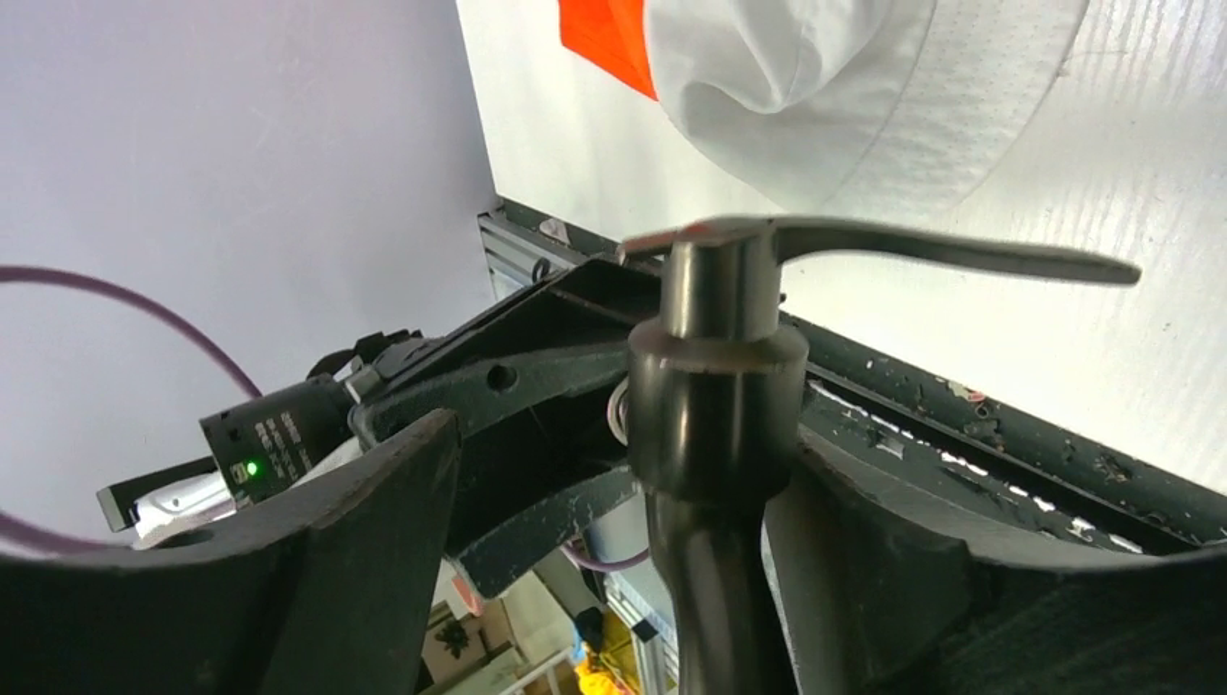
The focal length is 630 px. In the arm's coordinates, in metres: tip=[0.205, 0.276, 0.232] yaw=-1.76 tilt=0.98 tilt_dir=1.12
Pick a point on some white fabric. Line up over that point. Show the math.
White fabric: pixel (854, 102)
Spot straight below the gripper: (1065, 192)
Gap right in the image ~ -0.082 m
Gap up in the image ~ 0.021 m
Image right, in the arm's axes = (cos(yaw), sin(yaw)) = (cos(-1.76), sin(-1.76)) = (-0.188, -0.982)
Image up, in the arm's axes = (-sin(yaw), cos(yaw)) = (0.982, -0.188)
Move = gap right * image right + gap up * image up = -0.082 * (-0.188, -0.982) + 0.021 * (0.982, -0.188) = (0.036, 0.077) m
Goal = tip + move = (0.205, 0.276) + (0.036, 0.077) = (0.241, 0.353) m
Distance to move = sqrt(0.036**2 + 0.077**2) = 0.085 m
Already lined up (within 0.02 m)? 0.085 >= 0.02, so no
